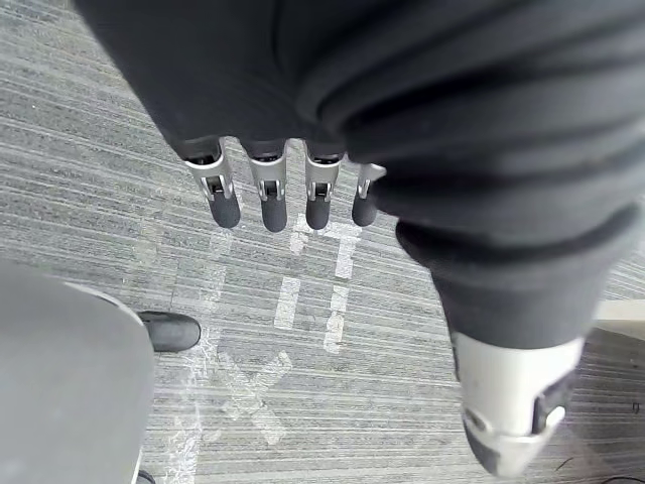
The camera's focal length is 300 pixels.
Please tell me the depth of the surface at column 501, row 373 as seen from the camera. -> roughly 6.7 centimetres
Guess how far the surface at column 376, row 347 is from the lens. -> roughly 68.5 centimetres
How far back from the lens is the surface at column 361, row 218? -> roughly 19.2 centimetres
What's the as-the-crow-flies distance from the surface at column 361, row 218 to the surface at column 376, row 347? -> roughly 55.3 centimetres
